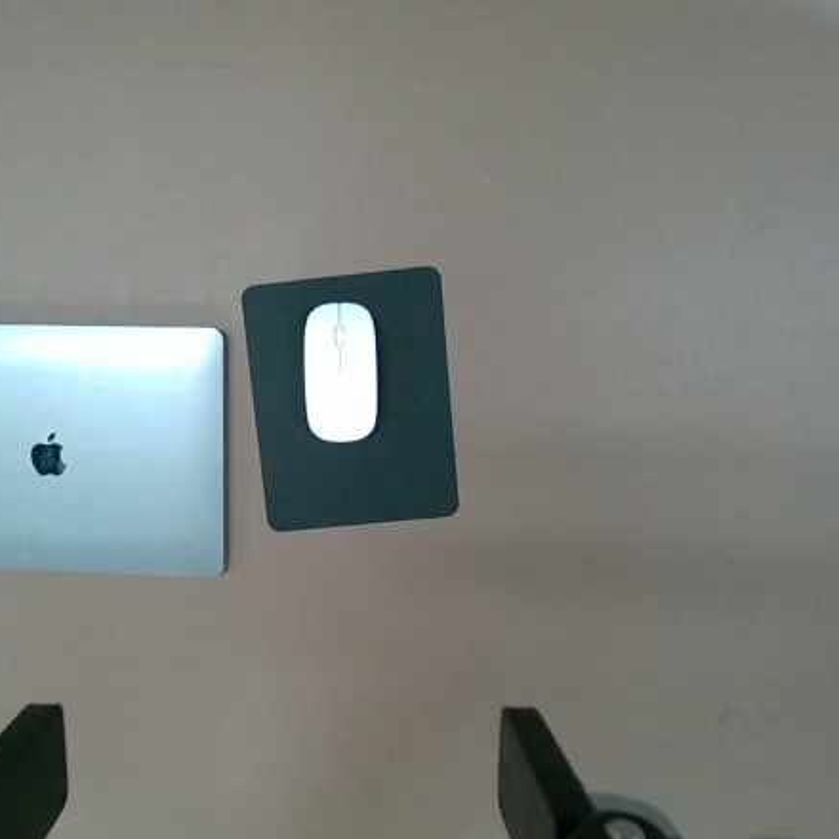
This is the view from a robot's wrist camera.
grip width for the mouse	2.3 inches.
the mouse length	4.4 inches.
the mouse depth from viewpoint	23.5 inches.
